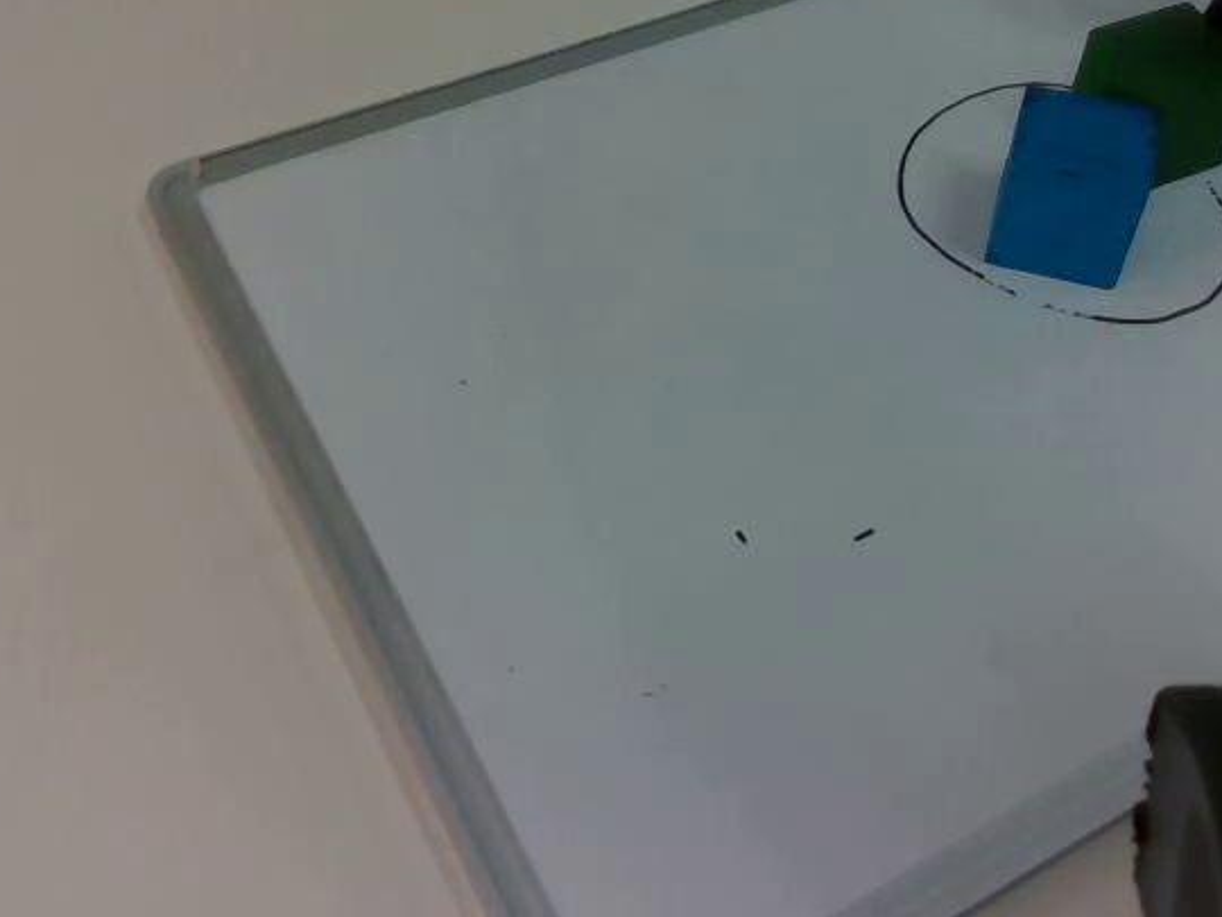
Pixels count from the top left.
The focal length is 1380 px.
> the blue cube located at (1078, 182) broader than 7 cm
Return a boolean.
false
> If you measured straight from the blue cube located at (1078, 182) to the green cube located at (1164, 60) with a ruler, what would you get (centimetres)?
distance from the blue cube located at (1078, 182) to the green cube located at (1164, 60) is roughly 8.1 cm
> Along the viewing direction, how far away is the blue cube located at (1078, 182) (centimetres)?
The depth of the blue cube located at (1078, 182) is 49.2 cm.
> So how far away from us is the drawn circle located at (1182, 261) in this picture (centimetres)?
From the viewpoint of this photo, the drawn circle located at (1182, 261) is 54.3 cm away.
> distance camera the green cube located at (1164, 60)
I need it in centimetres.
In this image, the depth of the green cube located at (1164, 60) is roughly 53.4 cm.
